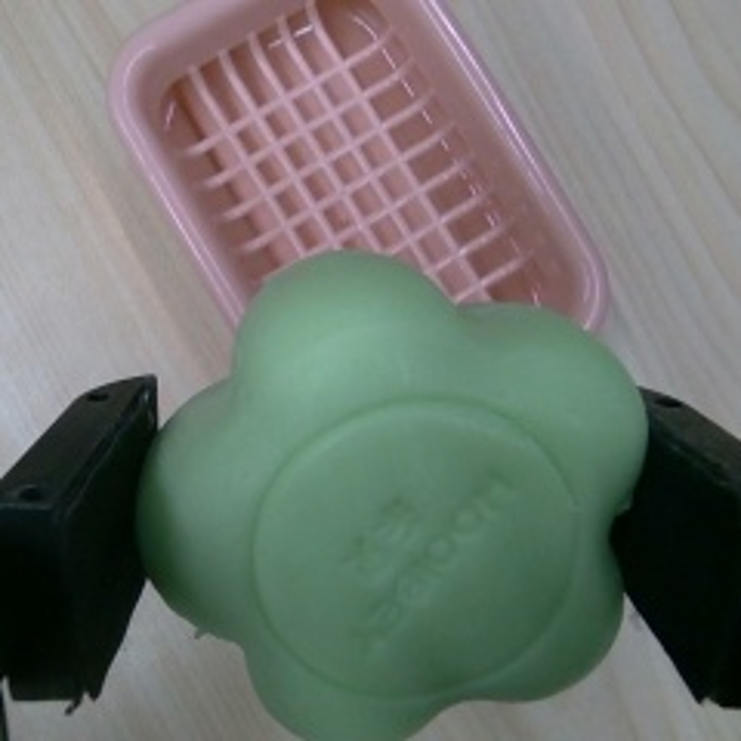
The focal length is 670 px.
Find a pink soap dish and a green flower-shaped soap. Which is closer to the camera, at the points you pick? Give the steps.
Pink soap dish: pixel (270, 171), depth: about 18.0 cm
Green flower-shaped soap: pixel (393, 510), depth: about 6.9 cm
Comparison: 6.9 < 18.0
Closer to the camera: green flower-shaped soap
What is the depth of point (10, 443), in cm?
18.8
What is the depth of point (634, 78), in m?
0.195
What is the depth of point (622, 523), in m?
0.084
